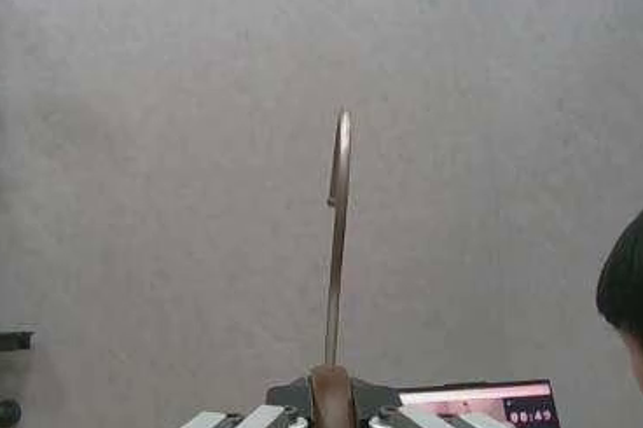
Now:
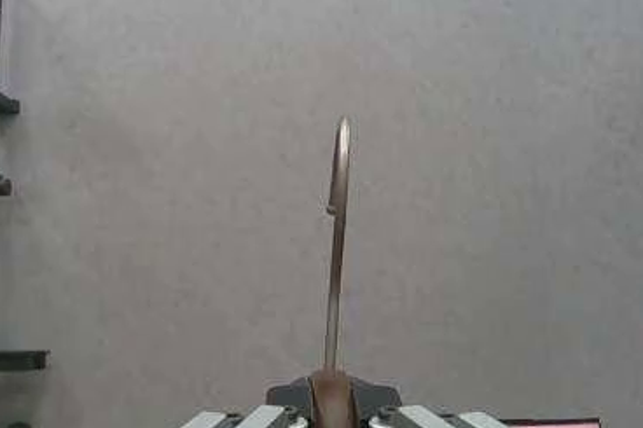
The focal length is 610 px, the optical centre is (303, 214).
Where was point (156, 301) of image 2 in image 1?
[134, 281]
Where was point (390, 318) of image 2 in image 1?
[356, 292]
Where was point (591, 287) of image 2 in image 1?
[543, 258]
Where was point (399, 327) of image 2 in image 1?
[365, 300]
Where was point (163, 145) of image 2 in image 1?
[137, 133]
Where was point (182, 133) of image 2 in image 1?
[155, 120]
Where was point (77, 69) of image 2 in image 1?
[51, 59]
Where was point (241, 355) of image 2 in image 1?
[217, 330]
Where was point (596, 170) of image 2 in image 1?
[547, 149]
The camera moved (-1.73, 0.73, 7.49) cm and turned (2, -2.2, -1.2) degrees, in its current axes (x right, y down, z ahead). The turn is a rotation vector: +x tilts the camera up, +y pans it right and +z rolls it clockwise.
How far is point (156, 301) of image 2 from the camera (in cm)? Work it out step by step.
Match in image 1: (134, 281)
Lens distortion: small
Without the rotation = (134, 281) rotated by (-2, 2.2, 1.2) degrees = (157, 299)
Disparity in y = 299 - 301 = -2 px, too small to triangulate
Depth ~ 131.9 cm
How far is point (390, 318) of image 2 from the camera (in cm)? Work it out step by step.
Match in image 1: (356, 292)
Lens distortion: small
Without the rotation = (356, 292) rotated by (-2, 2.2, 1.2) degrees = (378, 315)
Disparity in x = 378 - 390 = -12 px
Pixels from centre = 378 - 303 = 75 px
Depth = (focal length * move right - pixels from centre * move ahead) / disparity = (610 * (-1.73) - 75 * 7.49) / (-12) = (-1055.3 - 561.75) / (-12) = -1617.05 / (-12) = 134.8 cm
